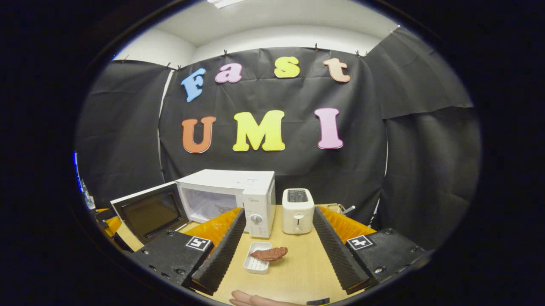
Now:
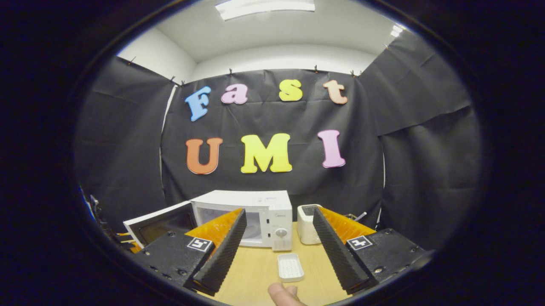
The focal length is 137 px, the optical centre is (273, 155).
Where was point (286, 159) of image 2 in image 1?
[279, 137]
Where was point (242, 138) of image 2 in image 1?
[235, 116]
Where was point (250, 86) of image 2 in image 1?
[245, 65]
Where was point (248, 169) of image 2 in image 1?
[239, 147]
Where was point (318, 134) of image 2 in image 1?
[315, 112]
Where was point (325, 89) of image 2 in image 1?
[325, 67]
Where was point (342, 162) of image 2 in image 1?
[340, 144]
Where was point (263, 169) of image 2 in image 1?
[255, 147]
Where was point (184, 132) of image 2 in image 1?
[180, 113]
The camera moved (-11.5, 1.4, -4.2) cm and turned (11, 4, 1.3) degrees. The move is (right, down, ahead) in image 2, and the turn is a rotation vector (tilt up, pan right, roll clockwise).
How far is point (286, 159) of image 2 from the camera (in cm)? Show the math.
Match in image 1: (279, 137)
Lens distortion: small
With the camera's turn undone = (279, 137) rotated by (-11, -4, -1.3) degrees = (269, 163)
Disparity in x = 269 - 286 = -17 px
Pixels from centre = 269 - 273 = -4 px
Depth = (focal length * move right - pixels from centre * move ahead) / disparity = (137 * (-11.5) - (-4) * (-4.2)) / (-17) = (-1575.5 - 16.8) / (-17) = -1592.3 / (-17) = 93.7 cm
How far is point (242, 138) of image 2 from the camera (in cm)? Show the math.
Match in image 1: (235, 116)
Lens distortion: too large to triangulate
Depth by eye: about 97.6 cm
